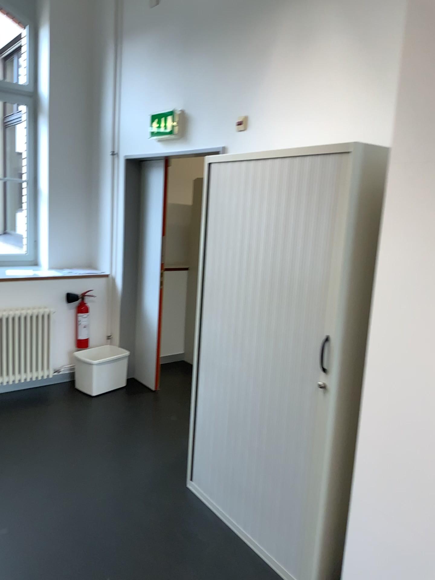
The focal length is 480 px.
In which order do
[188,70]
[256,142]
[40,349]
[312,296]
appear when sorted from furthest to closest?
[40,349]
[188,70]
[256,142]
[312,296]

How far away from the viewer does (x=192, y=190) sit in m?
4.71

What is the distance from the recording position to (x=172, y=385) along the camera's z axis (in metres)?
4.41

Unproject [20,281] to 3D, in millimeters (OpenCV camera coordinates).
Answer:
(-1627, -22, 4000)

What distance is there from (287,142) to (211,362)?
128cm

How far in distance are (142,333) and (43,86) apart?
2.39 meters

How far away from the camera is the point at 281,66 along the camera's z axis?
106 inches

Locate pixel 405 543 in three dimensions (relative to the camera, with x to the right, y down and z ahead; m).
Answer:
(0.65, 0.90, 1.67)

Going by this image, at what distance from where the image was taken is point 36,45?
170 inches

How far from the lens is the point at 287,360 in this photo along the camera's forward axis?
6.83 ft

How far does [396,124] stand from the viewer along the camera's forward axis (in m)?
1.62

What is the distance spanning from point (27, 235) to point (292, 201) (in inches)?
137

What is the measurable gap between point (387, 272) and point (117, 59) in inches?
137

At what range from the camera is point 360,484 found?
1.81 metres

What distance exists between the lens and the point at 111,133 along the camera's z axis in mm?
4336

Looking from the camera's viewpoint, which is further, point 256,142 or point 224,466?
point 256,142

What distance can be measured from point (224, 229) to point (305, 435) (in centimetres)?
106

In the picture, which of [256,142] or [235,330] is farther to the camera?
[256,142]

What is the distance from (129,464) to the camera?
3012 millimetres

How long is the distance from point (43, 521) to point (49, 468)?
19.8 inches

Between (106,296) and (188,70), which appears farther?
(106,296)

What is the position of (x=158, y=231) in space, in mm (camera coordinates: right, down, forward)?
(-487, -441, 4051)

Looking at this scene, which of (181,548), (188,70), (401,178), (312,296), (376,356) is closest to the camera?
(401,178)
